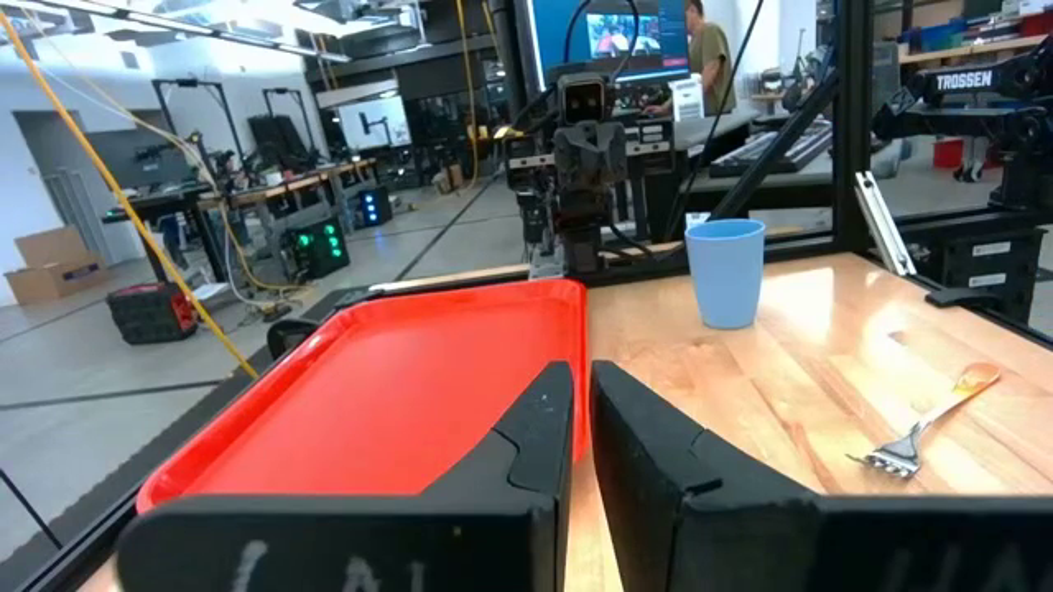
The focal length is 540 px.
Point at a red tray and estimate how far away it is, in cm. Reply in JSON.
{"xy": [364, 416], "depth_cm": 49.9}
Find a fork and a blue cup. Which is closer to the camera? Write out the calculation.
Fork: pixel (894, 459), depth ≈ 32.8 cm
Blue cup: pixel (726, 240), depth ≈ 51.0 cm
Comparison: 32.8 < 51.0
Answer: fork
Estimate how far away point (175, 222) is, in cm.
423.0
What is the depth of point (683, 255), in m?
0.733
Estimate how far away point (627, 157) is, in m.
0.574
